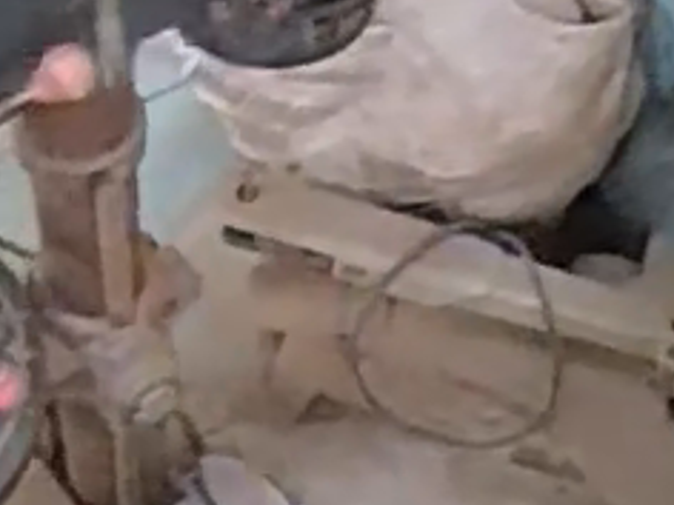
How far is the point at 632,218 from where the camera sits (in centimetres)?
156.2

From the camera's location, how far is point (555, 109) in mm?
1315

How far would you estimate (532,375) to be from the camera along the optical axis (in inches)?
55.74

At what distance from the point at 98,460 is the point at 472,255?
358 mm

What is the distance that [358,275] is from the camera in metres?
1.39

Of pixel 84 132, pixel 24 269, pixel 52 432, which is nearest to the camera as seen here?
pixel 84 132

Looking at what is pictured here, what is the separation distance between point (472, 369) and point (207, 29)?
0.57 meters

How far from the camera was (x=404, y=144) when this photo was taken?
1.41m

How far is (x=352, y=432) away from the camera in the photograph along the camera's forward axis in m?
1.60

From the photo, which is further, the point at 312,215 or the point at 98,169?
the point at 312,215

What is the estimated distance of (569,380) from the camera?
1.51m

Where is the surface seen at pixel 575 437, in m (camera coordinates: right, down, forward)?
(0.220, 0.172, 1.531)

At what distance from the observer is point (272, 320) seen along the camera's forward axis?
1.47m

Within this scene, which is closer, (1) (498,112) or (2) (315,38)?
(2) (315,38)

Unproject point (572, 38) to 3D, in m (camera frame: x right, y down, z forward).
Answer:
(0.184, -0.168, 1.295)

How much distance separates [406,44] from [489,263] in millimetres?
207

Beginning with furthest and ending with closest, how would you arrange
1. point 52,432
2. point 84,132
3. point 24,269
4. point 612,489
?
1. point 612,489
2. point 52,432
3. point 24,269
4. point 84,132

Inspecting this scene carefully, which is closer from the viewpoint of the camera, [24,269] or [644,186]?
[24,269]

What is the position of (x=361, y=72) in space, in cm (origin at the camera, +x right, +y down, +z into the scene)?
(2.1, -16.2, 147.0)

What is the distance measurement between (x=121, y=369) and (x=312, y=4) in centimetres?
32.2

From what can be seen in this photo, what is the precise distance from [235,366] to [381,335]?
0.532 feet

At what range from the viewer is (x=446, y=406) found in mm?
1479

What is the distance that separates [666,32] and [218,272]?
43.8 cm
